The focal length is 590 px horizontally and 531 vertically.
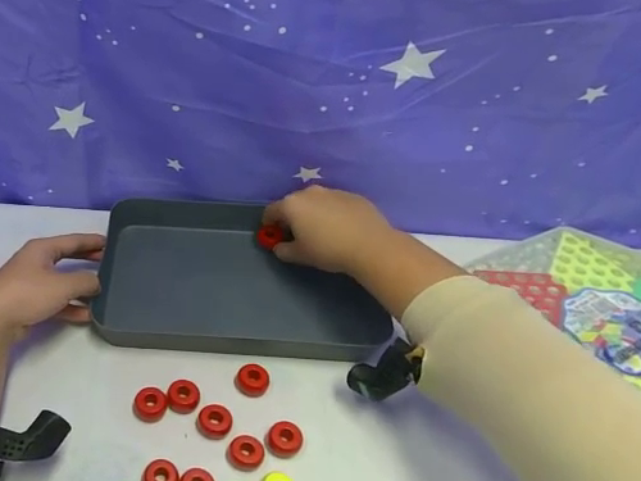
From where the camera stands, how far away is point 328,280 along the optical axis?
2.023 ft

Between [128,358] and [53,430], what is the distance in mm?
124

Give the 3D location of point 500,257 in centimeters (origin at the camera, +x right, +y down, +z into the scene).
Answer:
(17.8, 1.8, 68.8)

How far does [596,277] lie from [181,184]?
16.99 inches

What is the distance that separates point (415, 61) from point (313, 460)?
366mm

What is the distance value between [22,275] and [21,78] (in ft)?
0.677

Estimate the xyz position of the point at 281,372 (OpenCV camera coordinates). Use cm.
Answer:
(-3.5, 13.3, 54.6)

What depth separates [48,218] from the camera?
60.6cm

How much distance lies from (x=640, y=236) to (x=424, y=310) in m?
0.397

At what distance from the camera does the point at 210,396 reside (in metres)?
0.503

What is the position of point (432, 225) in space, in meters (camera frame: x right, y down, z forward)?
(0.116, -0.019, 0.704)

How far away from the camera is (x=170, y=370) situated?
0.504 meters

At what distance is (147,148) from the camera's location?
577 mm

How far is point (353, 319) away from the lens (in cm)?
59.2

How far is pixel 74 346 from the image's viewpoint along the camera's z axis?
19.74 inches

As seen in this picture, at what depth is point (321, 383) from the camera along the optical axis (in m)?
0.544

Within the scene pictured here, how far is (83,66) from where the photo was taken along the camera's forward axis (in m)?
0.488
